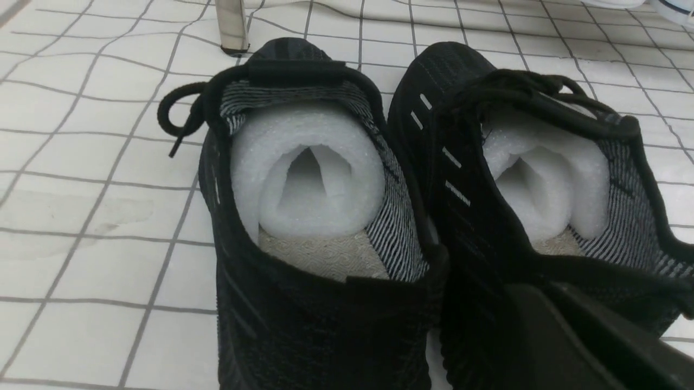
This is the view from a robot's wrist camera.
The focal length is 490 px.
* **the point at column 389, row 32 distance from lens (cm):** 44.0
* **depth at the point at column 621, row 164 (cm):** 21.4
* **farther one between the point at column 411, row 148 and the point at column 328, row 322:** point at column 411, row 148
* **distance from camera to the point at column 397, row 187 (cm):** 20.8
